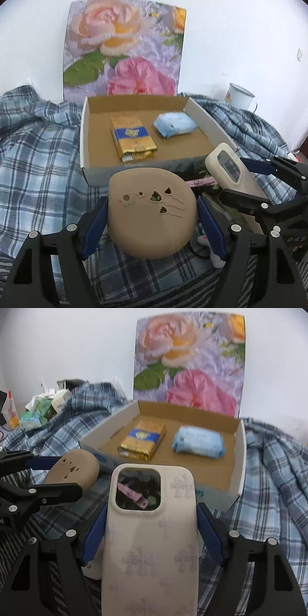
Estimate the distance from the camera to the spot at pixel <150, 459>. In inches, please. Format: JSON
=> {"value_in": 8.9}
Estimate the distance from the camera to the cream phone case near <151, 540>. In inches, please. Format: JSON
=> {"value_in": 3.5}
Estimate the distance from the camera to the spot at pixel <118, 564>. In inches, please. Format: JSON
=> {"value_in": 3.1}
